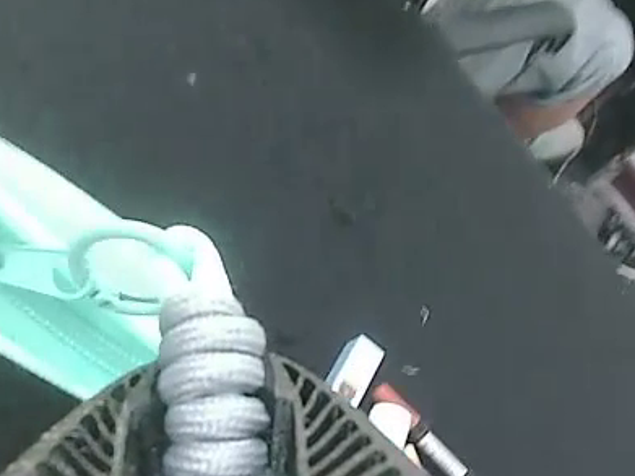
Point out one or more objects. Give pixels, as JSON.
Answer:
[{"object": "grey zipper cord", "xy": [215, 450]}]

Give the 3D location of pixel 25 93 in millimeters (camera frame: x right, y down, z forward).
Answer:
(-137, -68, 344)

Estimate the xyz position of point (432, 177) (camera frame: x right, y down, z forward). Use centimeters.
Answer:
(6.9, -3.6, 45.0)

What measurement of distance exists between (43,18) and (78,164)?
0.270 ft

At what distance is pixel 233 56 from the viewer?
416 mm

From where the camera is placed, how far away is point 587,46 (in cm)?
102.2

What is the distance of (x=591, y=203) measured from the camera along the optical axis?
1776 millimetres

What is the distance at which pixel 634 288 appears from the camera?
1.627ft

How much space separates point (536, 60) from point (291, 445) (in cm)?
97.0

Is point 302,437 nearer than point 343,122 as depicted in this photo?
Yes

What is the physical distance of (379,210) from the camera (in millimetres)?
419

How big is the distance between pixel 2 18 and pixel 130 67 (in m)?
0.06

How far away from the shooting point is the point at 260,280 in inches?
14.27

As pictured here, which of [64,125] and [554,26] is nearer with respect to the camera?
[64,125]

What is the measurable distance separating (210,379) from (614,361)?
0.40 metres

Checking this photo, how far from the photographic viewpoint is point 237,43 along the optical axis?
1.385ft

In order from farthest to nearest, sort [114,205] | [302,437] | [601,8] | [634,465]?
[601,8]
[634,465]
[114,205]
[302,437]

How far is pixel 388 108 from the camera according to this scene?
458 mm
